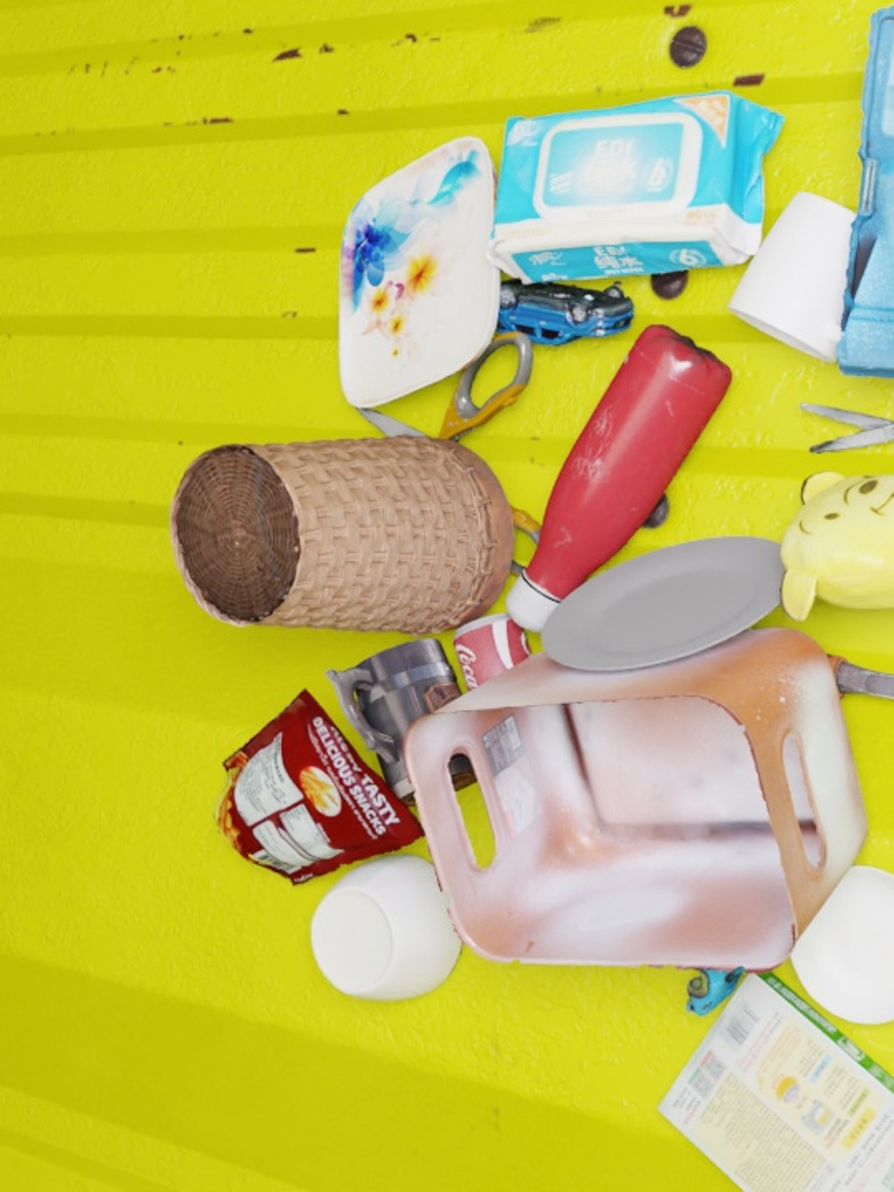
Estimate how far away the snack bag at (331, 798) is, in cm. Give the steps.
Edge pixels: (293, 700), (414, 842)
Real size ≈ 14.4 cm
Size in pixels = √((414 - 293)² + (842 - 700)²) = 187 px
Focal length ≈ 1520 px
Depth = focal length · real size / size in pixels = 1520 · 14.4 / 187 = 117.0 cm
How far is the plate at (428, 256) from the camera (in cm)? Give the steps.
Edge pixels: (416, 159), (416, 391)
Real size ≈ 17.8 cm
Size in pixels = 391 - 159 = 232 px
Depth = focal length · real size / size in pixels = 1520 · 17.8 / 232 = 116.6 cm
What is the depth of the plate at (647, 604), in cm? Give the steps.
Edge pixels: (542, 647), (784, 567)
Real size ≈ 17.0 cm
Size in pixels = √((784 - 542)² + (647 - 567)²) = 255 px
Depth = focal length · real size / size in pixels = 1520 · 17.0 / 255 = 101.3 cm
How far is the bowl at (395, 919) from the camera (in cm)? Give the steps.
Edge pixels: (310, 945), (462, 945)
Real size ≈ 11.8 cm
Size in pixels = 462 - 310 = 152 px
Depth = focal length · real size / size in pixels = 1520 · 11.8 / 152 = 118.0 cm
